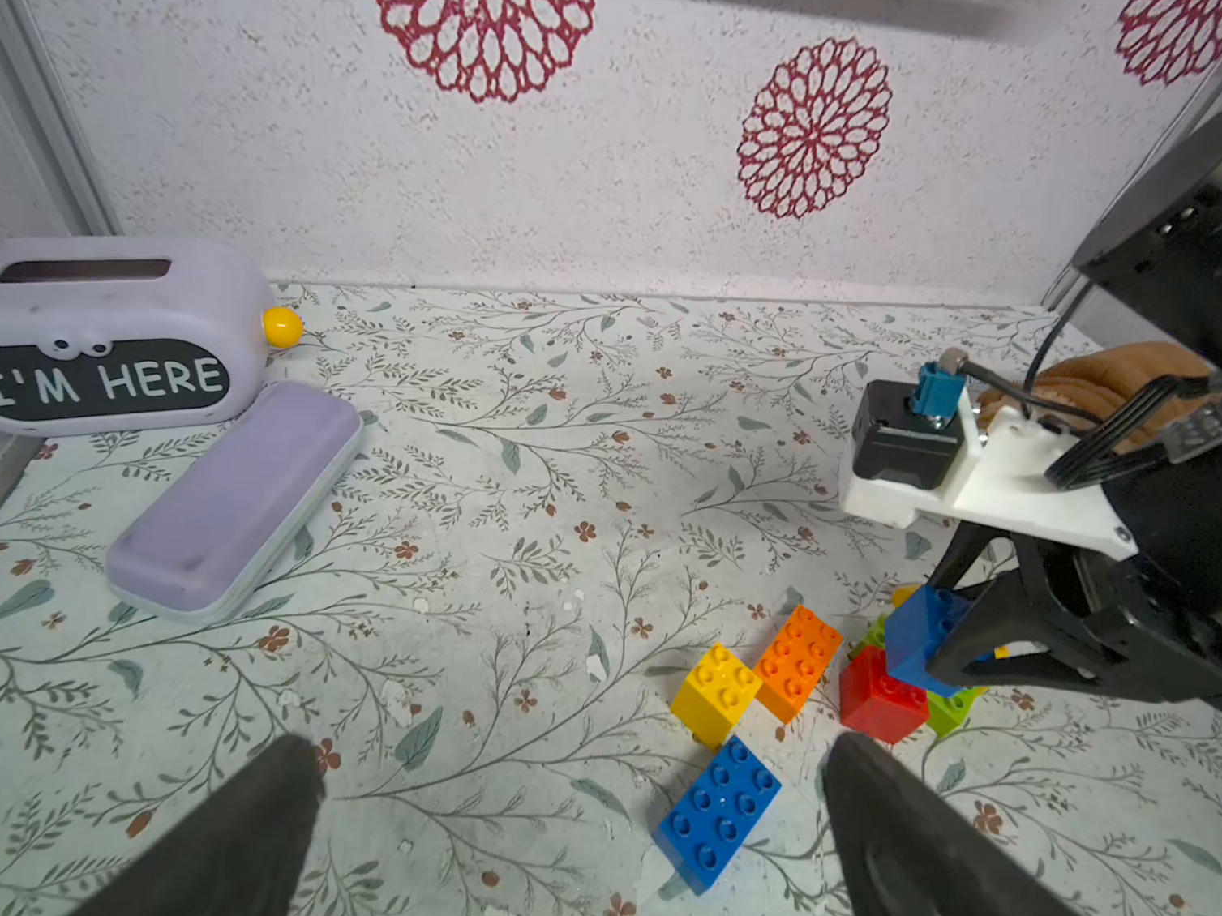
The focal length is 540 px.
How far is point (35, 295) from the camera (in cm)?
34.8
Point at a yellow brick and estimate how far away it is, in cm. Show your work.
Location: (722, 686)
Opposite edges: (688, 728), (744, 665)
Size in pixels = sqrt((744 - 688)^2 + (728 - 665)^2) = 84 px
Physical size ≈ 4.7 cm
Depth = focal length * physical size / size in pixels = 540 * 4.7 / 84 = 30.2 cm
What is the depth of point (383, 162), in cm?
53.4
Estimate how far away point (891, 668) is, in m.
0.280
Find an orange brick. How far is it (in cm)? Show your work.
Location: (793, 665)
Opposite edges: (766, 706), (822, 622)
Size in pixels = sqrt((822 - 766)^2 + (706 - 622)^2) = 101 px
Physical size ≈ 6.2 cm
Depth = focal length * physical size / size in pixels = 540 * 6.2 / 101 = 33.1 cm
